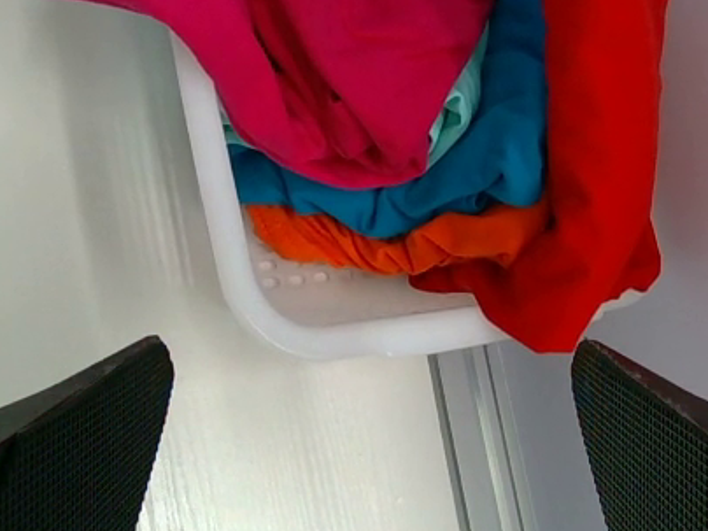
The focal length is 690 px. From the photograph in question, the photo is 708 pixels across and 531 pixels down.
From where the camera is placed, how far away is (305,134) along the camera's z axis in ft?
0.958

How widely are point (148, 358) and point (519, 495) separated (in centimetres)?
36.3

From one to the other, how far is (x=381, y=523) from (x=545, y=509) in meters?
0.139

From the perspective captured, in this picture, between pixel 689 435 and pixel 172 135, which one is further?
pixel 172 135

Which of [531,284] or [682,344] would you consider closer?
[531,284]

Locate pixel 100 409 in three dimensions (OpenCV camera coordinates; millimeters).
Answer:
(-42, 24, 115)

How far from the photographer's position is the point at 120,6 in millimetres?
240

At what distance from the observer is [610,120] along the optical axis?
0.275 m

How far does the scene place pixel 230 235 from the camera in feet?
0.818

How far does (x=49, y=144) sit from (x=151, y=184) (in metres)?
0.050

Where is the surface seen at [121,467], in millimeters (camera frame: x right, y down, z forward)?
(-41, 36, 123)

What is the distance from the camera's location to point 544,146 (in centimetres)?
29.5

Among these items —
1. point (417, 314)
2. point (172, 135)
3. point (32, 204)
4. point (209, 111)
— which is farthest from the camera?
point (172, 135)

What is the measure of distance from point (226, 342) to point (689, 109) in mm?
276

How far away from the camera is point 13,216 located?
31.4cm

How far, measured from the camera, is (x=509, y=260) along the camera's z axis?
30.5cm

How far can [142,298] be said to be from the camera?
1.097ft
